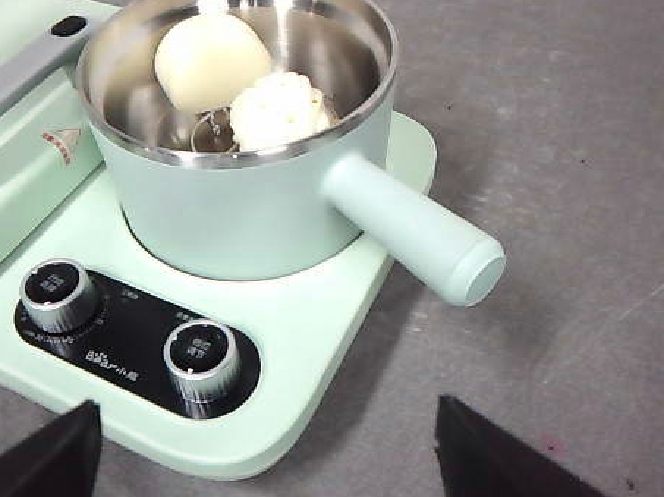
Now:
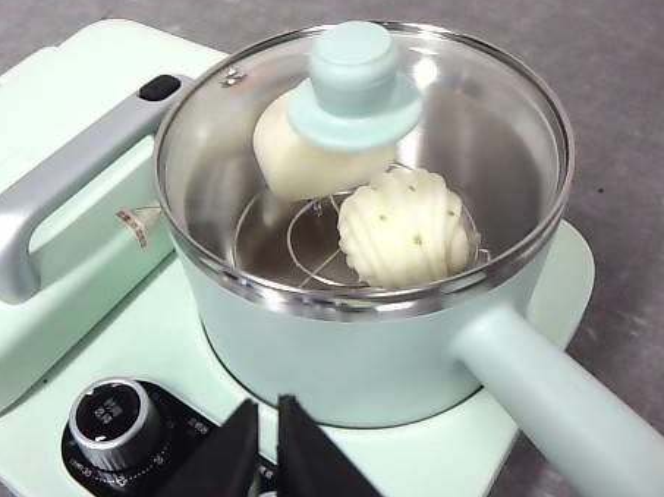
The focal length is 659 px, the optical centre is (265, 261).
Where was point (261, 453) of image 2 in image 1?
[181, 305]
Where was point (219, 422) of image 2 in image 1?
[147, 290]
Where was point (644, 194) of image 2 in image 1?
[483, 107]
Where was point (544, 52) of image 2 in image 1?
[401, 4]
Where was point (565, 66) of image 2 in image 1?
[418, 15]
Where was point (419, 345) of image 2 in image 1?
[294, 187]
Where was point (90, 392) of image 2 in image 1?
[35, 271]
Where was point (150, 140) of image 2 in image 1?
[66, 70]
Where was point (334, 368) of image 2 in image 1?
[233, 218]
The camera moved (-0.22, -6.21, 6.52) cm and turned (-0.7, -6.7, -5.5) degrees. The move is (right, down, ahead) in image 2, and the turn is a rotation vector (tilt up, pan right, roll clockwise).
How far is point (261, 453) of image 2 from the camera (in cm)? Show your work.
Match in image 1: (181, 305)
Lens distortion: small
With the camera's turn undone = (181, 305) rotated by (0.7, 6.7, 5.5) degrees = (255, 292)
Shift in y = 292 - 453 = -161 px
Pixels from centre = 292 - 261 = 31 px
Depth = (focal length * move down - pixels from centre * move ahead) / shift = (659 * (-6.21) - 31 * 6.52) / (-161) = (-4092.39 - 202.12) / (-161) = -4294.51 / (-161) = 26.7 cm
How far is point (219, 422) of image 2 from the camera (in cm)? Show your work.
Match in image 1: (147, 290)
Lens distortion: small
With the camera's turn undone = (147, 290) rotated by (0.7, 6.7, 5.5) degrees = (223, 274)
Shift in y = 274 - 422 = -148 px
Pixels from centre = 274 - 261 = 13 px
Depth = (focal length * move down - pixels from centre * move ahead) / shift = (659 * (-6.21) - 13 * 6.52) / (-148) = (-4092.39 - 84.76) / (-148) = -4177.15 / (-148) = 28.2 cm
